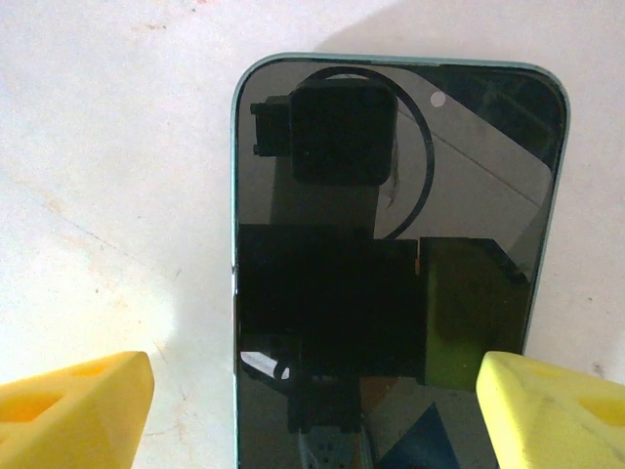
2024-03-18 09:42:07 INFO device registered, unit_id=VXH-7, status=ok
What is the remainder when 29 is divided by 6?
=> The remainder is 5.
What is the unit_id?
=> VXH-7
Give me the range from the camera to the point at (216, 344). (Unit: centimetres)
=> 10.5 cm.
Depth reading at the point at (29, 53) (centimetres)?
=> 9.0 cm.
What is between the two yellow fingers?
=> A phone.
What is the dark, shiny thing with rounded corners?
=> It is a phone with its screen facing up.
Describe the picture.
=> A phone with a dark, reflective screen lies on a pale, marked surface, with two yellow gripper fingers at the lower edges.
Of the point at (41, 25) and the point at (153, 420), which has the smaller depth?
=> The point at (41, 25).
